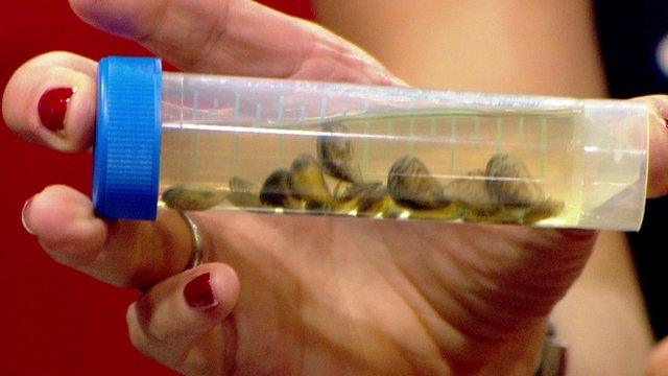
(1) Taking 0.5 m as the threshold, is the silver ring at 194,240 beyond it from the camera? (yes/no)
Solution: no
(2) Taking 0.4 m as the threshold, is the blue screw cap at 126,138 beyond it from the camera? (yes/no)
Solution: no
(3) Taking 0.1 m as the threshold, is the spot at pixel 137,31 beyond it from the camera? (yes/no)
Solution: yes
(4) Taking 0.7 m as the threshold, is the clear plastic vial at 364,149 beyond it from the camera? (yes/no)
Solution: no
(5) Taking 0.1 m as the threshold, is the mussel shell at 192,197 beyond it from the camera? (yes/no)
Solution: yes
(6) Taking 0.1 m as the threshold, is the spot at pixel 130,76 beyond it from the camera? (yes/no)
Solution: yes
